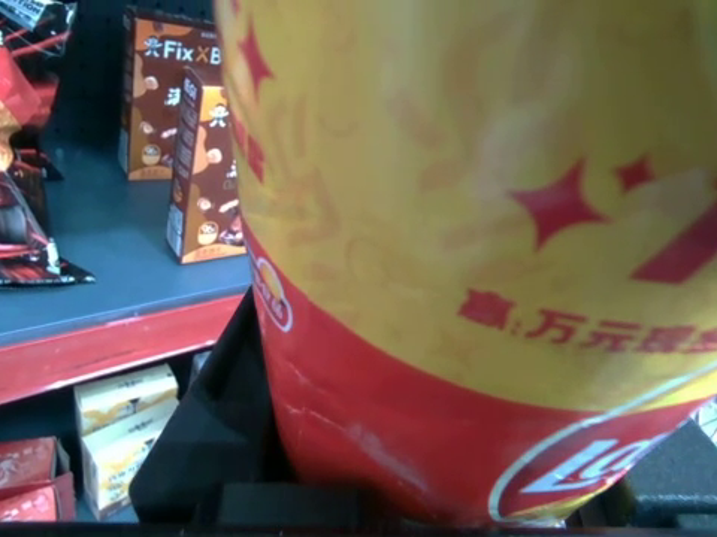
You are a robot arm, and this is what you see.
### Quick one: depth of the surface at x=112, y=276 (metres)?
0.453

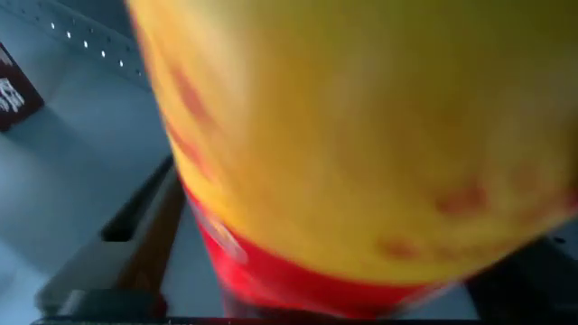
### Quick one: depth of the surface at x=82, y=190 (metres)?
0.251

